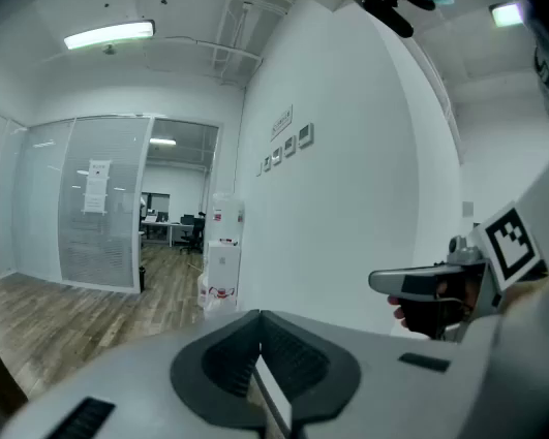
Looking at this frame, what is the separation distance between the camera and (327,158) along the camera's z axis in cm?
52.5

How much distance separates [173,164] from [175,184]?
0.630 metres

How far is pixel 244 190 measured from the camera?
56.77 inches

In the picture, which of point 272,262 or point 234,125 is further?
point 234,125

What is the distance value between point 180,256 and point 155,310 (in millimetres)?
2507

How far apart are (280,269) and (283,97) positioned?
3.344ft

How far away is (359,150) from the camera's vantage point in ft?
1.336

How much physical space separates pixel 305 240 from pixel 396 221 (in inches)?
13.28

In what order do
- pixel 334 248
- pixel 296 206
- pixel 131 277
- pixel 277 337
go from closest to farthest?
pixel 277 337 < pixel 334 248 < pixel 296 206 < pixel 131 277

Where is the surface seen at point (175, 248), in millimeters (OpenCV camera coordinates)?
(-3108, 877, 4274)

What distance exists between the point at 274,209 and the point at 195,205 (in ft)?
15.101

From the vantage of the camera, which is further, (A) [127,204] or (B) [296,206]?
(A) [127,204]

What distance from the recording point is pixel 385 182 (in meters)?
0.337

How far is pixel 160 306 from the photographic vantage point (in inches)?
54.09

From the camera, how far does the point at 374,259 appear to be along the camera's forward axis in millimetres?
341

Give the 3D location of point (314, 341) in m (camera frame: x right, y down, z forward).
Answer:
(0.020, 0.056, 0.060)

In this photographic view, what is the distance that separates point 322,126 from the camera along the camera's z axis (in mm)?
553

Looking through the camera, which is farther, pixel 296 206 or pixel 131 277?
pixel 131 277

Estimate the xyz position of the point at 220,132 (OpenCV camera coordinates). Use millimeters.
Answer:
(-708, -1205, 1938)

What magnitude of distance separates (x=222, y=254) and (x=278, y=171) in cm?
85.3

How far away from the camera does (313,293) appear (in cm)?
51.0

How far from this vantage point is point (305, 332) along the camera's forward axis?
69 millimetres

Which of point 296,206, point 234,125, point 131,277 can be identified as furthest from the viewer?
point 234,125
